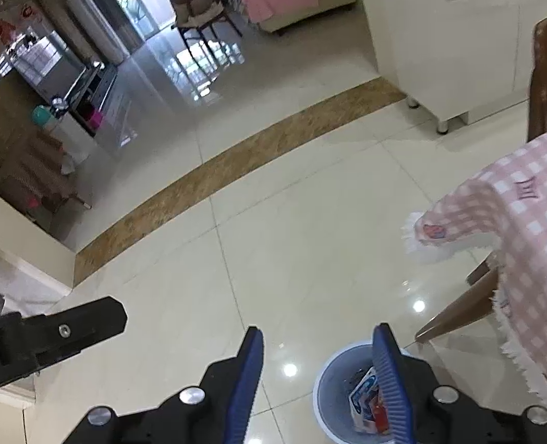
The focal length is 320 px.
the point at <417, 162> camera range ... 116.8 centimeters.
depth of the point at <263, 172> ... 146.3 centimeters.
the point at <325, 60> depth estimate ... 189.8 centimeters.
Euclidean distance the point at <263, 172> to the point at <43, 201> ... 211.8 centimeters.
